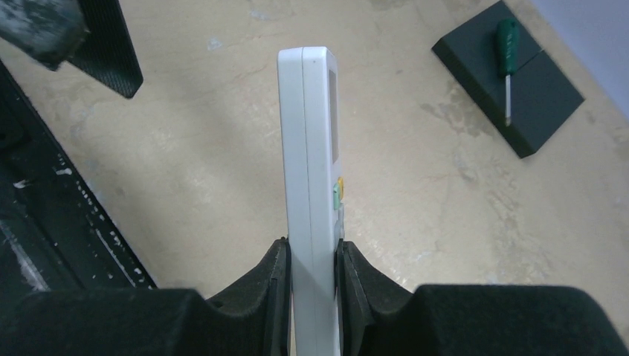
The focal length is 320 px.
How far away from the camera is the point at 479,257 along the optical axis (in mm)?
379

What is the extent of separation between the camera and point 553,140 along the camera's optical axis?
1.539ft

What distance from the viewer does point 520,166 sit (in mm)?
437

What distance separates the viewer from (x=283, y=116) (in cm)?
12.2

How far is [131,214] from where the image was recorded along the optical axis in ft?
0.97

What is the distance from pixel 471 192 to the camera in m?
0.40

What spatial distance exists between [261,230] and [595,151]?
0.52 meters

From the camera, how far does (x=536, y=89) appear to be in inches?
17.71

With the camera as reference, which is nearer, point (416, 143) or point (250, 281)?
point (250, 281)

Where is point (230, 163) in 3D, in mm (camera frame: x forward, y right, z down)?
(333, -86, -14)

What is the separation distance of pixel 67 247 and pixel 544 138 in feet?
1.82

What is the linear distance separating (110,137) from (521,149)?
49.1 cm

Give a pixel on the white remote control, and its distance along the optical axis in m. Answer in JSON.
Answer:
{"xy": [311, 148], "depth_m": 0.123}

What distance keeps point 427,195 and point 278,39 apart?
25.8 centimetres

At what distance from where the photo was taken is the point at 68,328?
0.103ft

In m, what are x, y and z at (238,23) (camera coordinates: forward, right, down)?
(0.382, -0.090, -0.182)

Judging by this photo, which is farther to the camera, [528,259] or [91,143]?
[528,259]

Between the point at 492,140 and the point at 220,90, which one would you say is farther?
the point at 492,140
